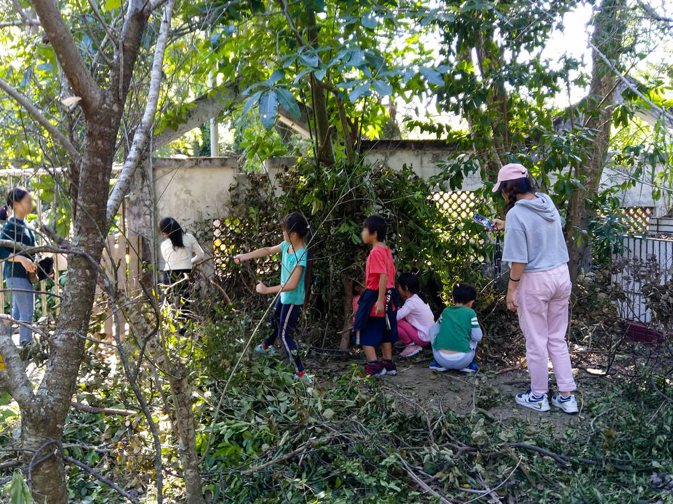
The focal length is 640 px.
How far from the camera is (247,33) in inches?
230

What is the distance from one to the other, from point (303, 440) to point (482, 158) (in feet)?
12.5

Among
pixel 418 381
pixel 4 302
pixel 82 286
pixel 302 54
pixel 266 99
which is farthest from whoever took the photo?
pixel 4 302

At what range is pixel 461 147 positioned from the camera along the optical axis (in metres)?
6.88

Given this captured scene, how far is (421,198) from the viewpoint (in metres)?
6.12

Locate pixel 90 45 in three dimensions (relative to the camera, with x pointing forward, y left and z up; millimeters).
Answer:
(3715, 1431, 1198)

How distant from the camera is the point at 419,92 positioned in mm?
4889

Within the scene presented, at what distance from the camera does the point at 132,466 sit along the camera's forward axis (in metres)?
3.64

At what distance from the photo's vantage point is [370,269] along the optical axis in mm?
5499

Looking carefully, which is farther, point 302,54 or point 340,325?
point 340,325

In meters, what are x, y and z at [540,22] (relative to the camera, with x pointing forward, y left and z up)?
(5.81, -1.84, 2.07)

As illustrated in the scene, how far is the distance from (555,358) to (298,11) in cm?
353

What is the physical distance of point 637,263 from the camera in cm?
629

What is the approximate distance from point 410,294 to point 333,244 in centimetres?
92

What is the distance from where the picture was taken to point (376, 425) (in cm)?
403

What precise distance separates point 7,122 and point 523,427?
3595 millimetres

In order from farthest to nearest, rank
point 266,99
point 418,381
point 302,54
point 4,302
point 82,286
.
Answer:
point 4,302, point 418,381, point 302,54, point 266,99, point 82,286

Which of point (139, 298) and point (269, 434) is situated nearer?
point (139, 298)

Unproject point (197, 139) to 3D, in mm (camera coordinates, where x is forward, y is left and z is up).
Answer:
(19722, 4279, 3482)

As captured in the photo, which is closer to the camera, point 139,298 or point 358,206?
point 139,298

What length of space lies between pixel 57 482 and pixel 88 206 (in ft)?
3.33

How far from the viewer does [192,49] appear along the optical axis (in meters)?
3.43

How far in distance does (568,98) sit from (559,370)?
3134 millimetres
